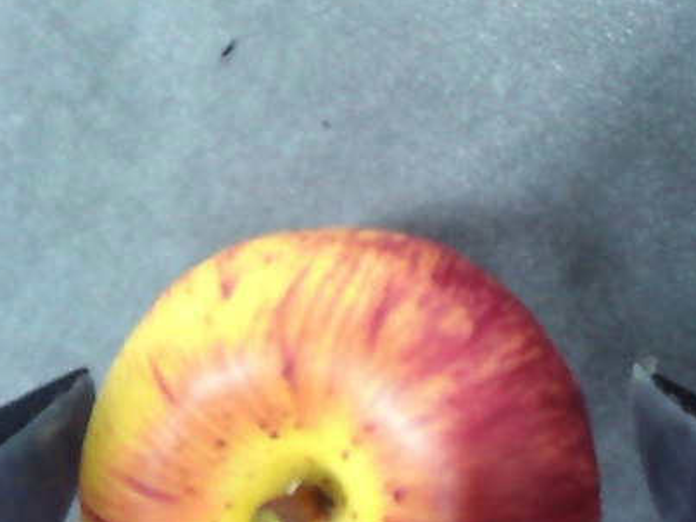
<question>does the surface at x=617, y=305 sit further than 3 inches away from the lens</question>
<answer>yes</answer>
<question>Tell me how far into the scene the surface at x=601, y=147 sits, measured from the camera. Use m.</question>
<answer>approximately 0.152 metres</answer>
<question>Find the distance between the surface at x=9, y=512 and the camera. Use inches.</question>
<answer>approximately 3.6 inches</answer>
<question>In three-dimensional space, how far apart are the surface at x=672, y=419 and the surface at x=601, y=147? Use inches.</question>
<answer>approximately 2.5 inches</answer>
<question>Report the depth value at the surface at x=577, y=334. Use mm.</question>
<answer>approximately 149 millimetres</answer>
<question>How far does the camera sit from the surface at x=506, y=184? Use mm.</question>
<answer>approximately 154 millimetres</answer>
